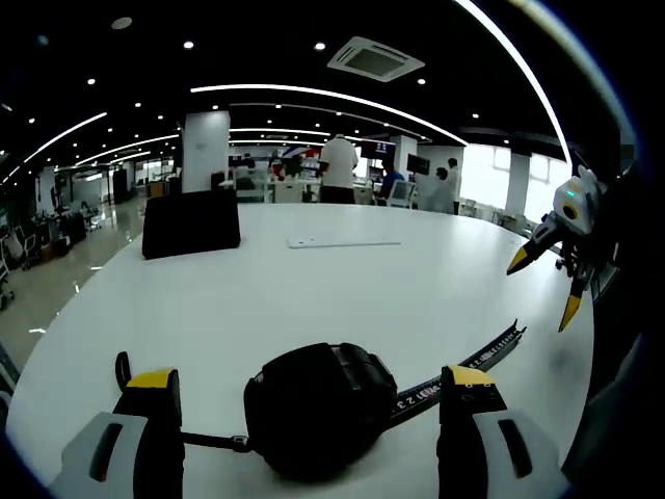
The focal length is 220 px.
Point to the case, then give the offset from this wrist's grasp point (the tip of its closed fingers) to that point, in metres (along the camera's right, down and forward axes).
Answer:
(321,421), offset (-0.003, 0.008, -0.040)

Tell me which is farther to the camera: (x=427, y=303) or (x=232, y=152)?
(x=232, y=152)

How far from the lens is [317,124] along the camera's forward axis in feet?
17.909

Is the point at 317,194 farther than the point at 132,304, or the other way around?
the point at 317,194

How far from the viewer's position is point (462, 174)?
502.8 centimetres

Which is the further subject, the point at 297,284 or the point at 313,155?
the point at 313,155

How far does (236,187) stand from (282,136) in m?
3.468

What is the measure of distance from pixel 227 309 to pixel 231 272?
0.103 metres

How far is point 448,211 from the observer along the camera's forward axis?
5.335ft

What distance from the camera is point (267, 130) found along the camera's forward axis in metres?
5.121

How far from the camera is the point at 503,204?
389.8 centimetres

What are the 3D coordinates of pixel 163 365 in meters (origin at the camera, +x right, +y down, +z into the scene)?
(-0.151, 0.098, 0.158)

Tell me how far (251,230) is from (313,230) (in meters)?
0.168

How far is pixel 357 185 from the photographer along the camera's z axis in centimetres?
350.9

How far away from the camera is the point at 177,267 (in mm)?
347

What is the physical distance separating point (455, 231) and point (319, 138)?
584.1 cm

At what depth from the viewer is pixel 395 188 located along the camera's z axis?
2.966 m

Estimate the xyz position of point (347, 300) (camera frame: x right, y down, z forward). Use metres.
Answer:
(0.037, 0.050, 0.294)
